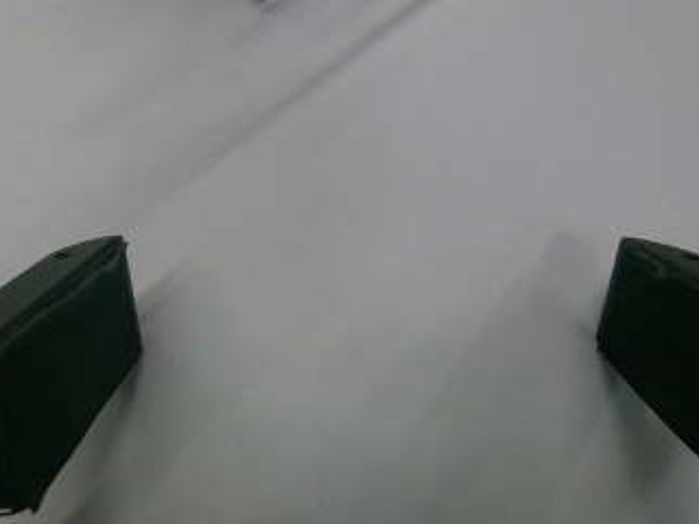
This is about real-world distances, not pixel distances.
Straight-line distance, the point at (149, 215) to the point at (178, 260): 1.4 centimetres.
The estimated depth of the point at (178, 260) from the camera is 10.4 centimetres.
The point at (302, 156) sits 11.5 centimetres from the camera.
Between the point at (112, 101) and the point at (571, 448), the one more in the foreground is the point at (571, 448).
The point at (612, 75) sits 12.9 centimetres from the camera.
